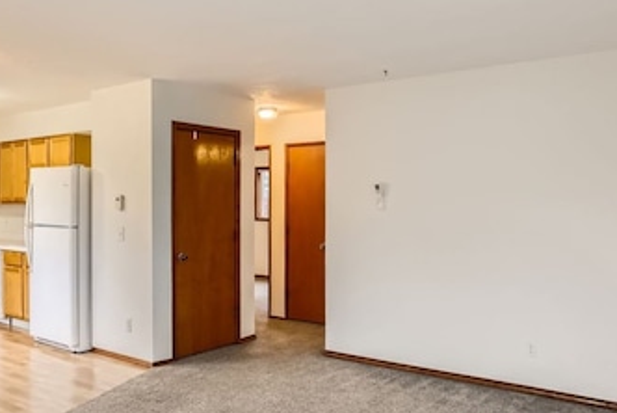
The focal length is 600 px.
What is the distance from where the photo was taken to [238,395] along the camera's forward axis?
4273 mm

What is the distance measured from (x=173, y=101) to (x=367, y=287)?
234 centimetres

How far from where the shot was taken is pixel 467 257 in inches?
188

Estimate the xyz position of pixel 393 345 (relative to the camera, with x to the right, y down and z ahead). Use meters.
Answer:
(0.71, 1.18, 5.17)

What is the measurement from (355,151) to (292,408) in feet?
7.69

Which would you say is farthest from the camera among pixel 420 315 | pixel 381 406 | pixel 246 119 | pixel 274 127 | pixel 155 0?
pixel 274 127

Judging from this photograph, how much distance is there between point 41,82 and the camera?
5144 millimetres

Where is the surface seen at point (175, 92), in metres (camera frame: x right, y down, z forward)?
(-1.17, -0.99, 5.21)

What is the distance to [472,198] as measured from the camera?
4.76 m

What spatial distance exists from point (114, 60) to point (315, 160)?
120 inches

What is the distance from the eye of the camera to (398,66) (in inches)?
183

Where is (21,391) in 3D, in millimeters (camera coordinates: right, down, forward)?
(-2100, 1351, 4273)

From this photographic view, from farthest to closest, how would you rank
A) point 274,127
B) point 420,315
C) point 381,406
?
point 274,127 → point 420,315 → point 381,406

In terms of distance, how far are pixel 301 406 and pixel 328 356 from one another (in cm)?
142

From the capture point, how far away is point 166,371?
4859 millimetres

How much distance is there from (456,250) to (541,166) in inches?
35.4

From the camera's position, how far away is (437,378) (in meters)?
4.82

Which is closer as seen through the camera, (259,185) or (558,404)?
(558,404)

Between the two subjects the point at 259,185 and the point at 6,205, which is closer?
the point at 6,205

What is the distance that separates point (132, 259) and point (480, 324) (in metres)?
2.93

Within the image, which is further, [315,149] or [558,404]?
[315,149]

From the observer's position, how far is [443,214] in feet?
16.1

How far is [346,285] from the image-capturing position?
5450 mm
